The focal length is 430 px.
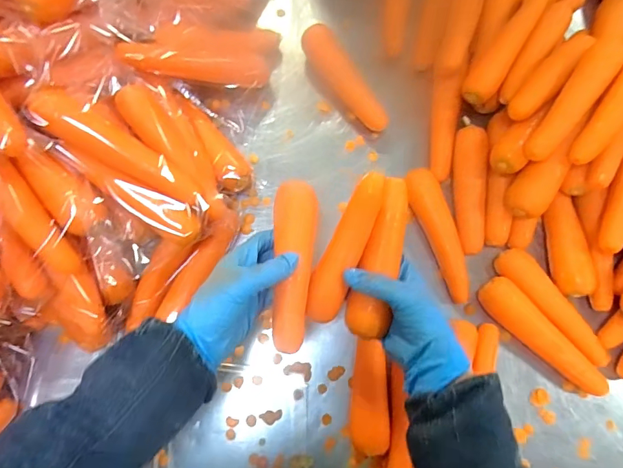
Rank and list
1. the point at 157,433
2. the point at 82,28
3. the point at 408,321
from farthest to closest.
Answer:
the point at 82,28 > the point at 408,321 > the point at 157,433

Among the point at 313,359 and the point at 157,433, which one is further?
the point at 313,359

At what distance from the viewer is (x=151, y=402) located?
1.073 feet

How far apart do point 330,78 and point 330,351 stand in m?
0.370

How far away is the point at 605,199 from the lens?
0.529m

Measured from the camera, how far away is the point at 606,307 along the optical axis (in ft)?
1.725

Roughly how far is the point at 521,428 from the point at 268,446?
29.9 centimetres

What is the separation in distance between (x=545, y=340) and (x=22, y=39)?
0.633 metres

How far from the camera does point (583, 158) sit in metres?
0.496

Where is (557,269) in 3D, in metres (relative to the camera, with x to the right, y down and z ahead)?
(0.305, 0.044, 0.529)

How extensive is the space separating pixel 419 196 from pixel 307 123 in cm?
19.7

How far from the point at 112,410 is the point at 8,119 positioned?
28.3 cm

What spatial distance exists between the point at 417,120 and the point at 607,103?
0.258 meters

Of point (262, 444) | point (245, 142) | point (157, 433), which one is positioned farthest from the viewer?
point (245, 142)

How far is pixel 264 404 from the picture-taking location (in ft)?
1.678

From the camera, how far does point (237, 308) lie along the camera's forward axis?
372mm

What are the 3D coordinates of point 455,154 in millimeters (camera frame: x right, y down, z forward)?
(190, -104, 563)

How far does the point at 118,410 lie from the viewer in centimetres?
31.5

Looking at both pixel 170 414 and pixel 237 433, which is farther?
pixel 237 433

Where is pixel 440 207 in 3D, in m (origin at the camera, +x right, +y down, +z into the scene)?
(0.163, -0.033, 0.539)

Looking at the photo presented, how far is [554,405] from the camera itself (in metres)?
0.507

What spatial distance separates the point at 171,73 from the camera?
1.723 feet

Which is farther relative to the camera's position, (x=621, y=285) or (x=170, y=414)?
(x=621, y=285)
